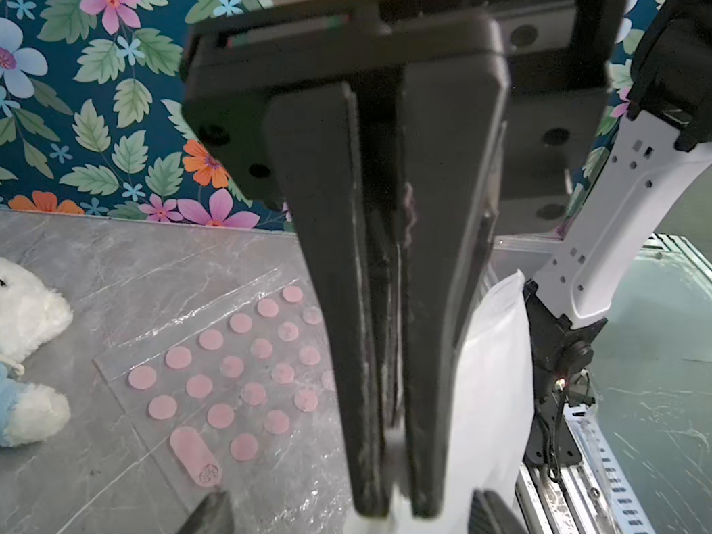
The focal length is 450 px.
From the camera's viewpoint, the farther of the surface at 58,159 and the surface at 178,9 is the surface at 58,159.
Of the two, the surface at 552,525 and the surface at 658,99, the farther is the surface at 552,525.
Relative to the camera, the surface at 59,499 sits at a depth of 0.39 meters.
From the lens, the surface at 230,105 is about 0.09 meters away.
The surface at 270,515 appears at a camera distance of 0.41 meters.
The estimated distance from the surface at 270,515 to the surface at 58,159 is 0.54 meters.
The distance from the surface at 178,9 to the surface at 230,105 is 0.55 meters.
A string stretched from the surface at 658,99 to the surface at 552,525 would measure 0.38 meters.
